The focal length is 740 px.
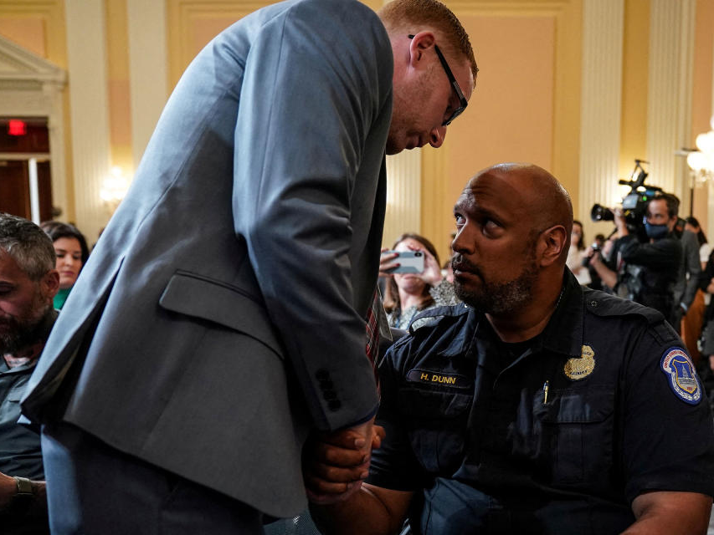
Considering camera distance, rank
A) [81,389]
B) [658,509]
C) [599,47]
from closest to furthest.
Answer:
[81,389], [658,509], [599,47]

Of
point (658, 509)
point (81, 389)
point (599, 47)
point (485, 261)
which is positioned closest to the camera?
point (81, 389)

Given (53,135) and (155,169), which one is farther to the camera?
(53,135)

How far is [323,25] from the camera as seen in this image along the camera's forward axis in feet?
3.05

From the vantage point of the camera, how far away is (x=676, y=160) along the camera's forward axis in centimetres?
979

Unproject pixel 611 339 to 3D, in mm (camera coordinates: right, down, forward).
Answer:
(508, 144, 1465)

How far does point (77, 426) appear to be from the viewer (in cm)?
90

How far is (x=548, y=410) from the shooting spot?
56.2 inches

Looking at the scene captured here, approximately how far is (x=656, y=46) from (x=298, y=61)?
1032 cm

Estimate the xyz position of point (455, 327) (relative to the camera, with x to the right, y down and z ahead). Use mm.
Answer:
(223, 135, 1662)

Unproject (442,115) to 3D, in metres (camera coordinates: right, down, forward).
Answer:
(0.14, -0.24, 1.18)

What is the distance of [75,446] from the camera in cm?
91

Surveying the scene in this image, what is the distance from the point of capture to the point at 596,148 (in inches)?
400

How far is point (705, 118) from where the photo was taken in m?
9.35

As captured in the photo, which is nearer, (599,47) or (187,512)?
(187,512)

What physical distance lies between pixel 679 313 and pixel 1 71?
9486 millimetres

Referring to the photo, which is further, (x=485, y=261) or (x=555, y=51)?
(x=555, y=51)

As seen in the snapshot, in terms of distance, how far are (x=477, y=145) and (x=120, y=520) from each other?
983 centimetres

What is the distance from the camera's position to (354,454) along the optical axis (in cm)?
100

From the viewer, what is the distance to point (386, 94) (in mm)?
1013

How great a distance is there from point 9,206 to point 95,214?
1.71 m

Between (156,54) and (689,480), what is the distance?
10.3 m

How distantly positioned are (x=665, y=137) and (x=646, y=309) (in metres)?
9.29
